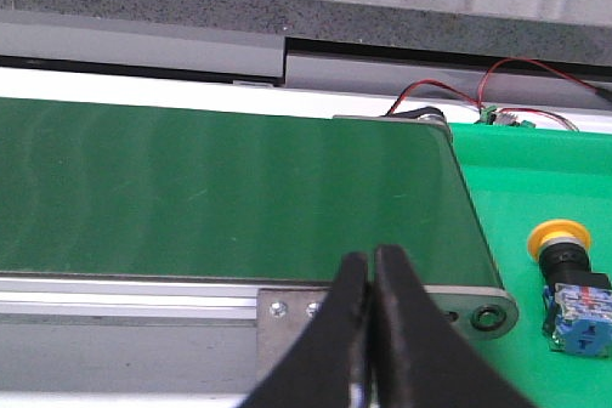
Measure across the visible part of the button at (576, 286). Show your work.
Actual span ≈ 8.2 cm
Opposite edges: (564, 220), (589, 356)
Apparent span = √((589 - 564)² + (356 - 220)²) = 138 px
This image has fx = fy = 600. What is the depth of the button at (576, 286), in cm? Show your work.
Distance from the camera = focal length · actual span / apparent span = 600 · 8.2 / 138 = 35.7 cm
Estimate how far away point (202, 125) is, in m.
0.360
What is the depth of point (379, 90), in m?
0.581
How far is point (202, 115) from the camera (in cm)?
37.0
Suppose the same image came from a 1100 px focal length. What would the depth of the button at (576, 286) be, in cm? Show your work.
Distance from the camera = focal length · actual span / apparent span = 1100 · 8.2 / 138 = 65.4 cm
